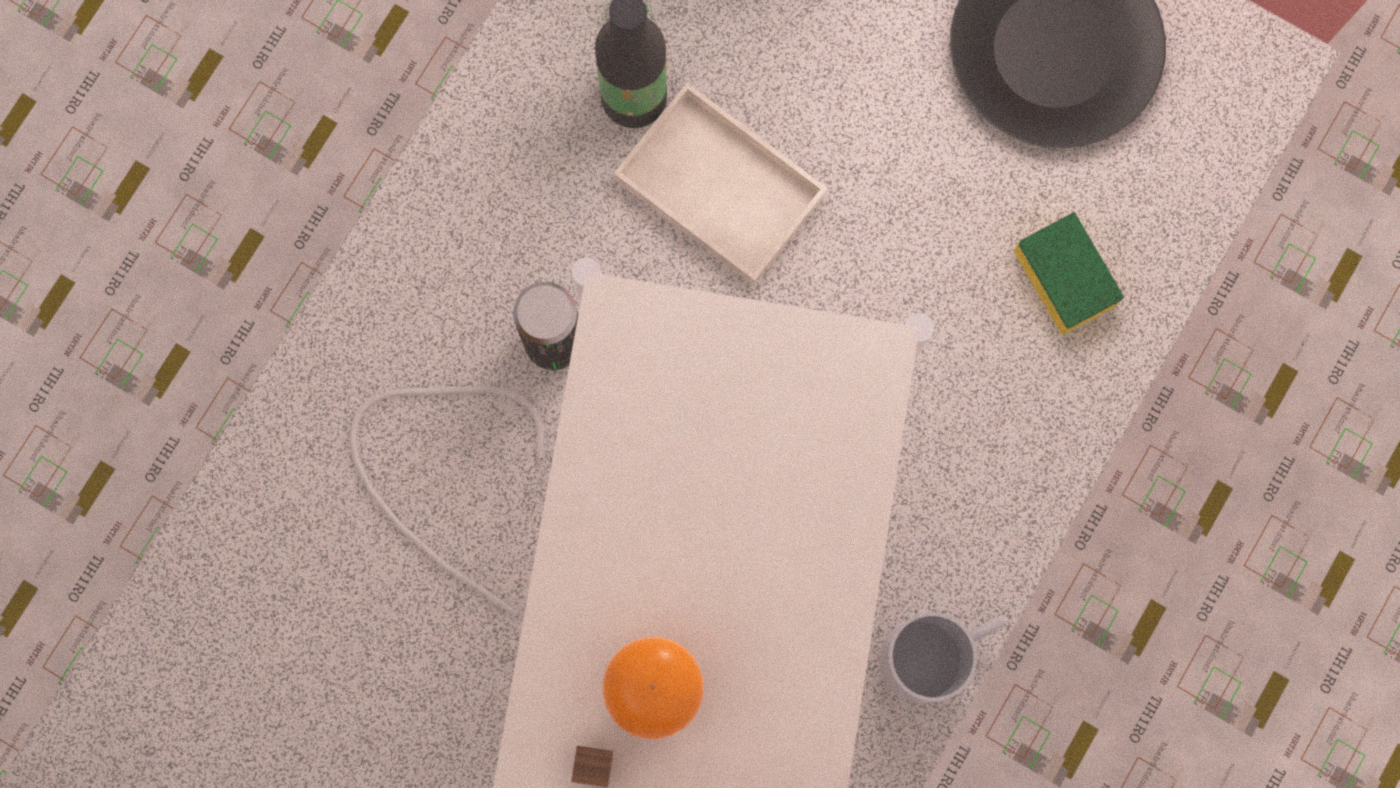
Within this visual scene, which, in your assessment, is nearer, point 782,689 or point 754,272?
point 782,689

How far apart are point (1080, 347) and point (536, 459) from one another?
49.2cm

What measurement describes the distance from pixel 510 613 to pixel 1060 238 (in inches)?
22.94

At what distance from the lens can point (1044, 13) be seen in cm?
197.8

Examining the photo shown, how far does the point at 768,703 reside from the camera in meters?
1.364

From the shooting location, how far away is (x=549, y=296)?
180.0cm

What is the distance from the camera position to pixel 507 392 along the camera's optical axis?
1916 millimetres

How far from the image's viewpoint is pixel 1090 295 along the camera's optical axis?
190.5 centimetres

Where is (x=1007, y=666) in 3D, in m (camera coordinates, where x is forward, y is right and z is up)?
(2.626, 0.371, -0.329)

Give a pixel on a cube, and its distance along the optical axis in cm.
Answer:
[592, 766], 133.5 cm

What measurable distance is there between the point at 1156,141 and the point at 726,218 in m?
0.395

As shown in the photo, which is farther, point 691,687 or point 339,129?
point 339,129

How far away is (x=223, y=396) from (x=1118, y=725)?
3.803 feet

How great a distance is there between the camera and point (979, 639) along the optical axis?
181.3 centimetres

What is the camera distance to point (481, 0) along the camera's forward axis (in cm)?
275.5

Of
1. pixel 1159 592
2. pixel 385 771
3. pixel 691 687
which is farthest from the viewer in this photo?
pixel 1159 592

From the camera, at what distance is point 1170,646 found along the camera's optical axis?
2631 mm

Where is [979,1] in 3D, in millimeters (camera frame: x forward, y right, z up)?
(1969, 253, 355)

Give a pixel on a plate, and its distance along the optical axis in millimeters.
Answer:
(1058, 65), 1970 millimeters
